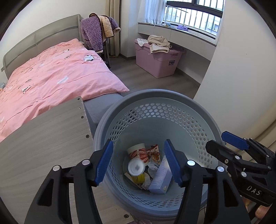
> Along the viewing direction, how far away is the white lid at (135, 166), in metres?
Roughly 0.317 metres
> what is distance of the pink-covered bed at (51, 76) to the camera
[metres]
Roughly 0.492 metres
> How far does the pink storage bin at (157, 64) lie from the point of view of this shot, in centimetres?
Roughly 128.7 centimetres
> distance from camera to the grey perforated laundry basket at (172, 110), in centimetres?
Roughly 27.2 centimetres
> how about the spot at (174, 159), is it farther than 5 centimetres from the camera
Yes
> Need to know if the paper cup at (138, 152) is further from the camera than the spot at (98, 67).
No
